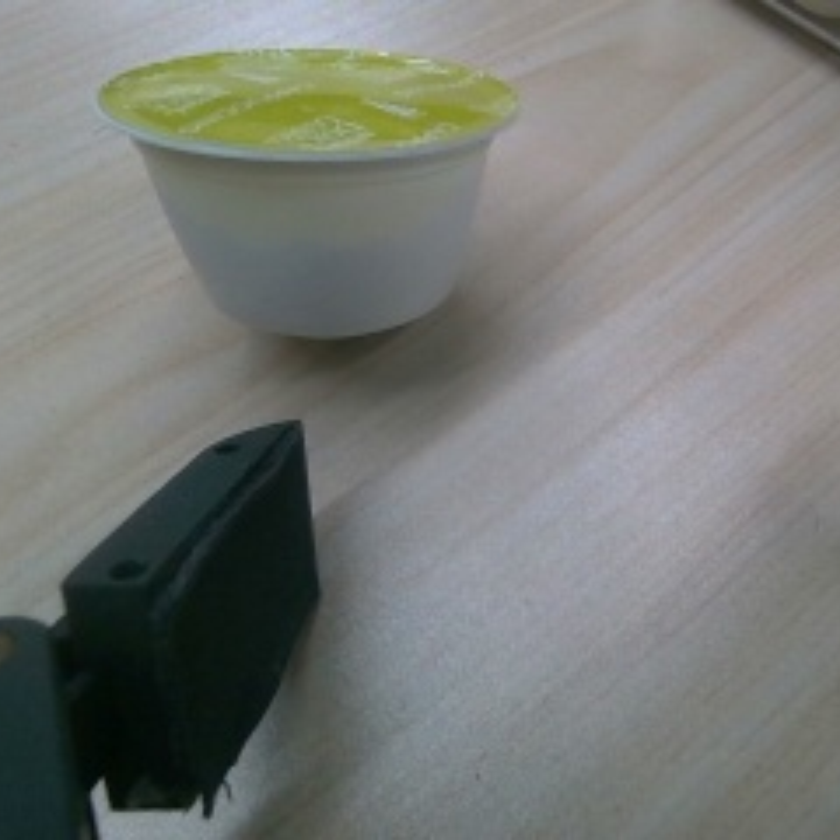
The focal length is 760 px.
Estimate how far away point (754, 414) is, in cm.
11.8
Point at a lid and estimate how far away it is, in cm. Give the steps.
Pixel: (246, 103)
Edge pixels: (99, 105), (516, 105)
Size in pixels = 516 − 99 = 417 px
Real size ≈ 5.1 cm
Distance from the camera = focal length × real size / size in pixels = 760 × 5.1 / 417 = 9.3 cm
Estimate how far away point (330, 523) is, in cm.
10.9
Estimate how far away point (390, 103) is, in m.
0.095
